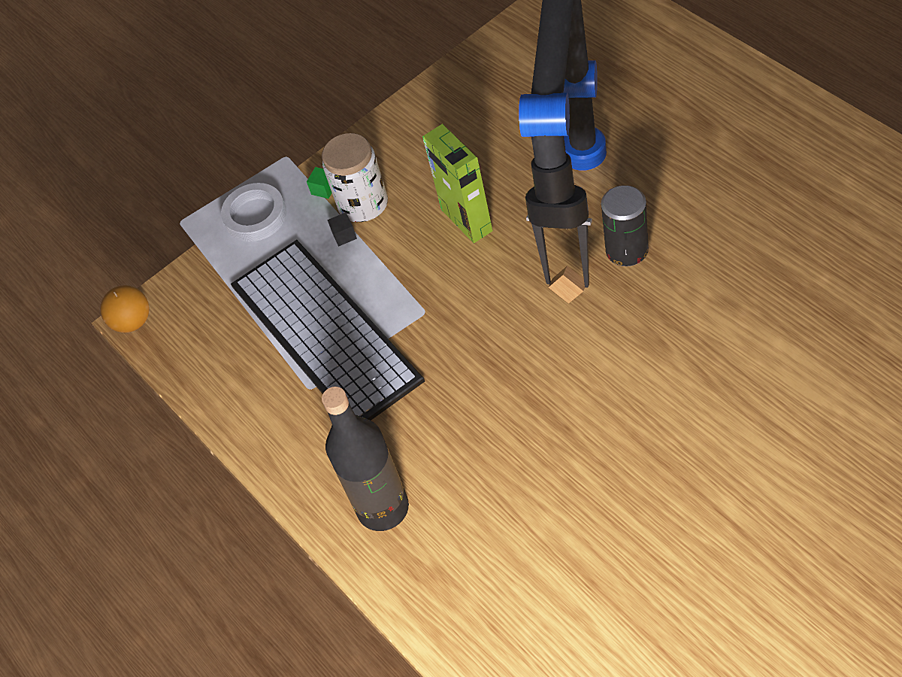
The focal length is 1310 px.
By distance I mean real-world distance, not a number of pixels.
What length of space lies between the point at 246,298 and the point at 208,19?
77.04 inches

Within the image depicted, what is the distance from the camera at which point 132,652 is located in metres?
2.733

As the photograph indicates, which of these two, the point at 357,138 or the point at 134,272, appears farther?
the point at 134,272

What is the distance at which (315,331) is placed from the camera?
79.54 inches

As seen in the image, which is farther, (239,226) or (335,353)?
(239,226)

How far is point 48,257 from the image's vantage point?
338.3cm

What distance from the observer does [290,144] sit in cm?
347.1

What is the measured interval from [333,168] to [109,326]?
0.432m

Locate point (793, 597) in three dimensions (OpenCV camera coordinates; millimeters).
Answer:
(441, 333, 1687)

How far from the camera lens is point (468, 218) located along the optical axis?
203.7cm

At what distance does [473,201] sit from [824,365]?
576 mm

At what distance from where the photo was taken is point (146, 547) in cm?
286.5

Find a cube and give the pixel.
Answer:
(342,229)

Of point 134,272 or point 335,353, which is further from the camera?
point 134,272

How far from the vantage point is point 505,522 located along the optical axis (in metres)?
1.810

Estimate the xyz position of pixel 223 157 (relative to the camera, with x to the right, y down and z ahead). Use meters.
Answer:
(-0.604, -0.480, 3.483)

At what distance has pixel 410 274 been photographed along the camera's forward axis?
2.075 metres

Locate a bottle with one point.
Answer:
[364,465]

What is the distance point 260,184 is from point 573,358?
63.2 cm
